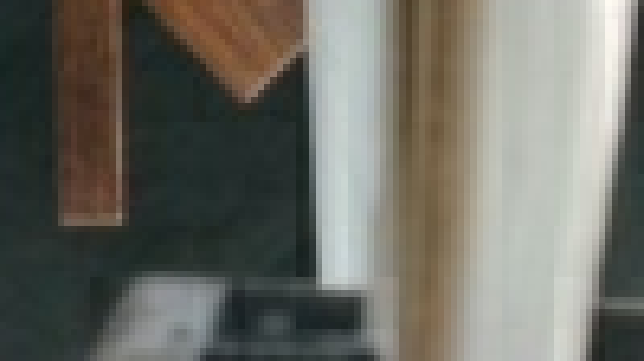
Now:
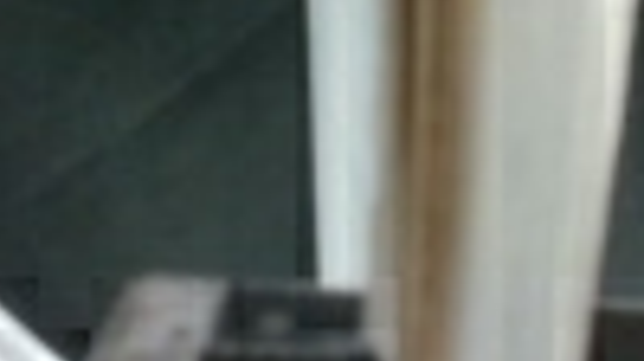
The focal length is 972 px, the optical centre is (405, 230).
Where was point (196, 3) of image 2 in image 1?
[221, 244]
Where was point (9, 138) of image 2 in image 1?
out of view
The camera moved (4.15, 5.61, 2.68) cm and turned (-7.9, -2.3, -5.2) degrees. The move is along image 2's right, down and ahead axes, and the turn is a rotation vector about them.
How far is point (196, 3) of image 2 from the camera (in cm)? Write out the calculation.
Match in image 1: (221, 244)
Lens distortion: small
Without the rotation = (221, 244) rotated by (7.9, 2.3, 5.2) degrees = (265, 95)
Disparity in y = 95 - 3 = 92 px
Pixels from centre = 95 - 230 = -135 px
Depth = (focal length × move down - pixels from centre × move ahead) / disparity = (972 × 5.61 - (-135) × 2.68) / 92 = (5452.92 - (-361.8)) / 92 = 5814.72 / 92 = 63.2 cm
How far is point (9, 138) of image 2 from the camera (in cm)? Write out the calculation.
Match in image 1: out of view, so can't triangulate
Depth ≈ 70.6 cm
